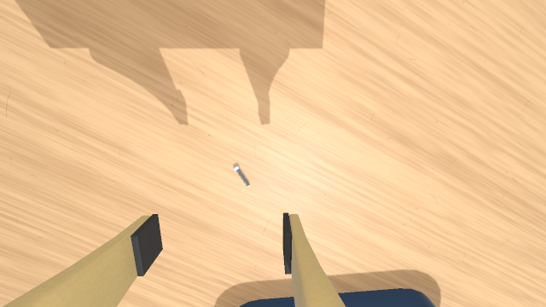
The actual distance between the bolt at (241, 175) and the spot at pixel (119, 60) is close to 11 cm.
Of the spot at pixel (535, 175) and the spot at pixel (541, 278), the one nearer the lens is the spot at pixel (535, 175).
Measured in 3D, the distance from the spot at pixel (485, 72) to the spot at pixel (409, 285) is 18 cm.
